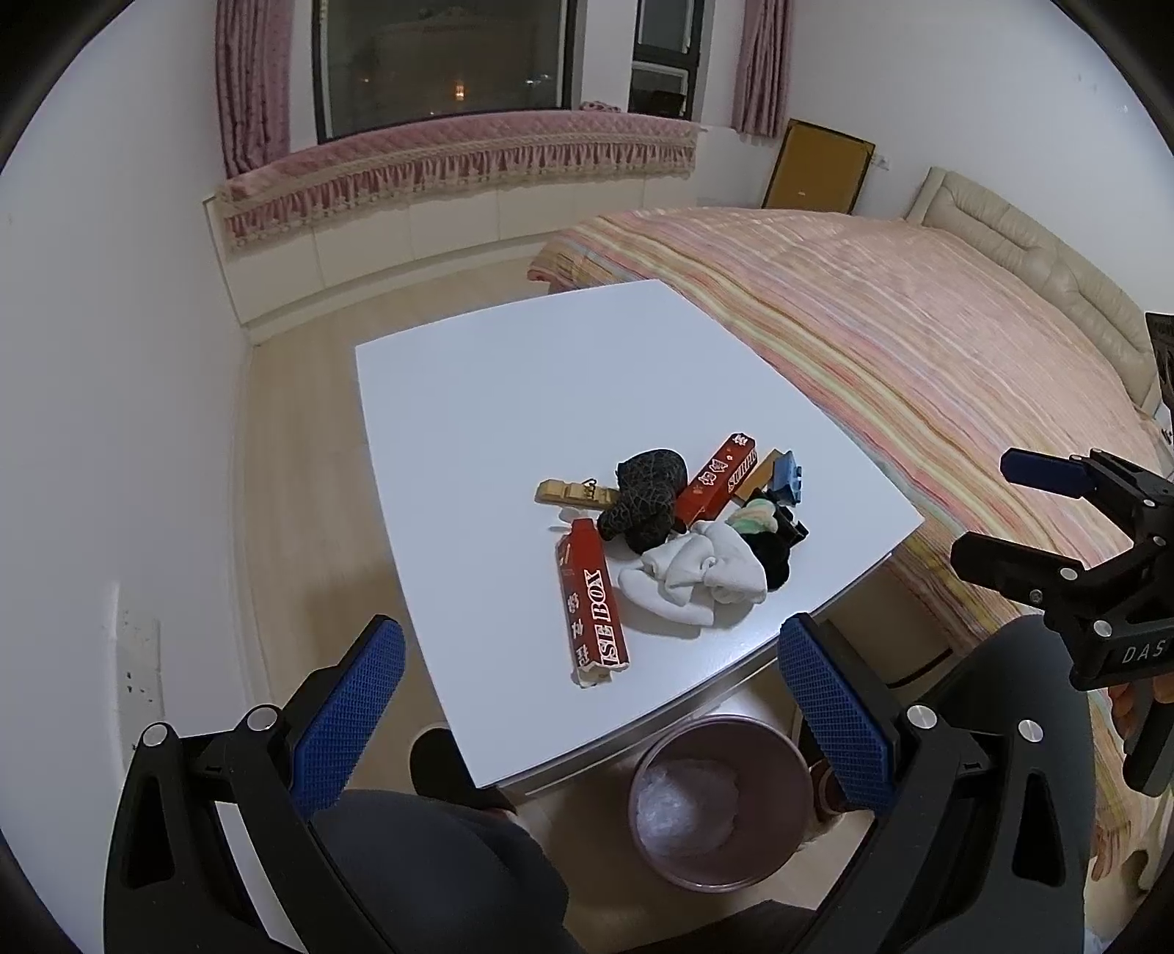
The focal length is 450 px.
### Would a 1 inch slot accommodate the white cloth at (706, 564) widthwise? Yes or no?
no

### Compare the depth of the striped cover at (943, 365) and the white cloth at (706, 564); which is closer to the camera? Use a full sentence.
The nearer to the camera, of the striped cover at (943, 365) and the white cloth at (706, 564), is the white cloth.

